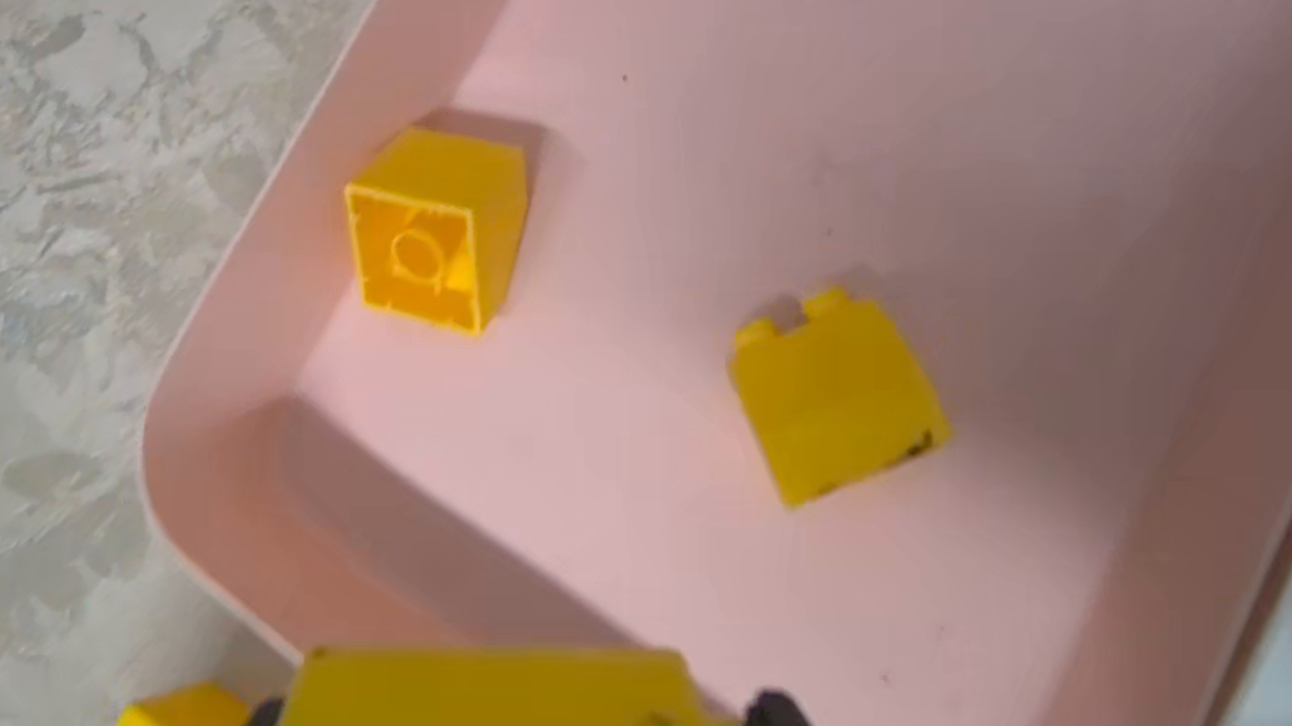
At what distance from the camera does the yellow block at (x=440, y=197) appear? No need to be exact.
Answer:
Roughly 0.20 m.
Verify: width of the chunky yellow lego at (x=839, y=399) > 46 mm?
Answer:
No.
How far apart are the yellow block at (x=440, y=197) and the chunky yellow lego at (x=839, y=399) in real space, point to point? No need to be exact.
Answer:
Roughly 0.09 m.
